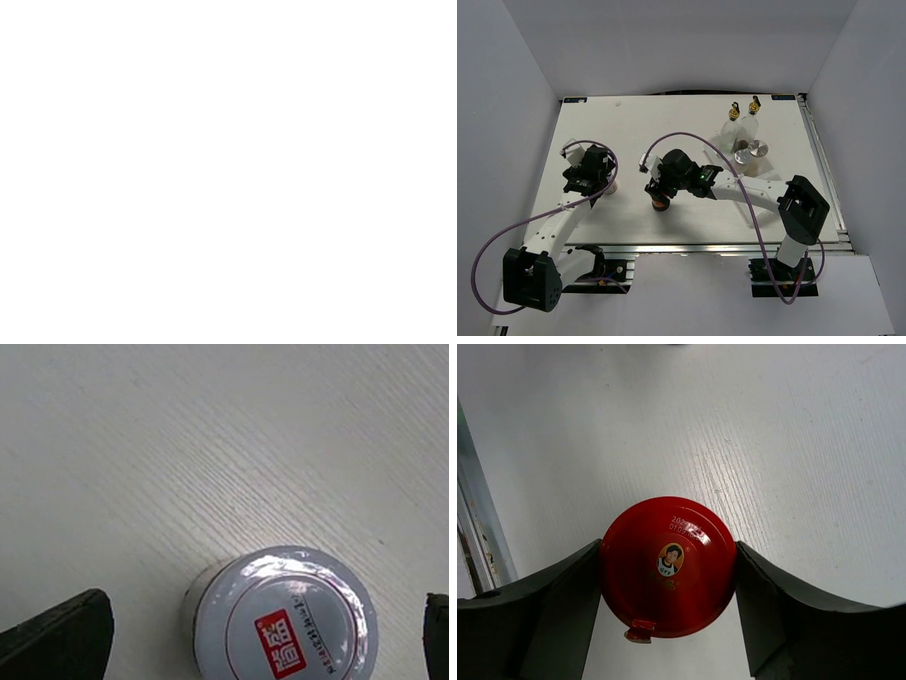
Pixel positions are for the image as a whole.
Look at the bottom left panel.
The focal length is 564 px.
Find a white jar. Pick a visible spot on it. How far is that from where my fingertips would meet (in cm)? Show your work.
Where the fingertips would meet: at (264, 604), depth ~ 14.9 cm
White jar: at (285, 659), depth ~ 17.9 cm
Forward = object depth - fingertip depth = 17.9 - 14.9 = 3.0 cm
Right of the fingertips ~ 0.5 cm
Down from the fingertips ~ 2.1 cm
Distance = sqrt(forward**2 + right**2 + down**2) = sqrt(3.0**2 + 0.5**2 + 2.1**2) = 3.7 cm
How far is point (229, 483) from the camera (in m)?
0.276
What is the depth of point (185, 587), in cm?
26.7
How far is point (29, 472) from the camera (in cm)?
25.4
